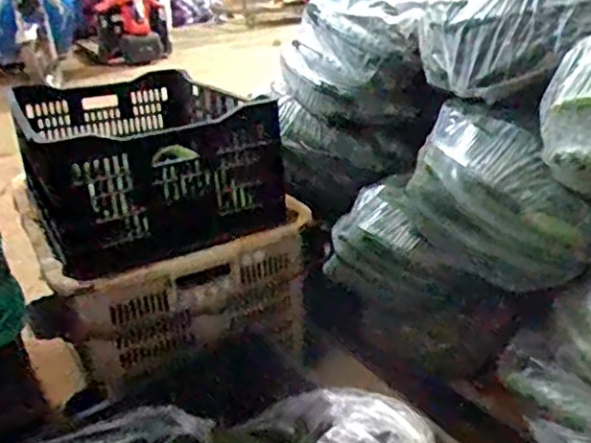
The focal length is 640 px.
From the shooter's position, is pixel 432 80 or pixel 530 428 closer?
pixel 530 428

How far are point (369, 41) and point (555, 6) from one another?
0.360 m

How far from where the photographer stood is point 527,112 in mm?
1004

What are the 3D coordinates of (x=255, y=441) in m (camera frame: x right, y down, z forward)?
(-0.059, 0.327, 0.951)

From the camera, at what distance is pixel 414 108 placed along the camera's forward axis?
4.215ft

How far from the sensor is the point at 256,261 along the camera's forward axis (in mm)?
1134

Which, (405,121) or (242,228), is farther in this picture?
(405,121)

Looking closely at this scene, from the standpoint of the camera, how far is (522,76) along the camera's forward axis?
3.287ft

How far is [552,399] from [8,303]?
0.807m

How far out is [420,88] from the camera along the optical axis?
1264 mm

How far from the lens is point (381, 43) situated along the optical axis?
3.961 ft

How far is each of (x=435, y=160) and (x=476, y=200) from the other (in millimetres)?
108

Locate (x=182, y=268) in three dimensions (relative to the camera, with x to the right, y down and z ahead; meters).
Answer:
(-0.188, 0.079, 1.068)

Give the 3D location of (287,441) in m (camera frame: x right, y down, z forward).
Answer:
(-0.012, 0.323, 0.936)

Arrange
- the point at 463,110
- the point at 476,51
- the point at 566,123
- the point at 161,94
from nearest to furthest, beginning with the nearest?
1. the point at 566,123
2. the point at 476,51
3. the point at 463,110
4. the point at 161,94

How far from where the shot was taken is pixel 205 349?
3.713 feet

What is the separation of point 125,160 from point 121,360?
328mm

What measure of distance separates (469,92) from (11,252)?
126.3cm

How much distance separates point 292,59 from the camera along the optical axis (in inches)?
53.04

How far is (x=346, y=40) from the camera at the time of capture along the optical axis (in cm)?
125.6

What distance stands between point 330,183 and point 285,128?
147 mm

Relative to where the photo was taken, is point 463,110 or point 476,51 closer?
point 476,51

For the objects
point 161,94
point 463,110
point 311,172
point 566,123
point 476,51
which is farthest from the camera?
point 161,94
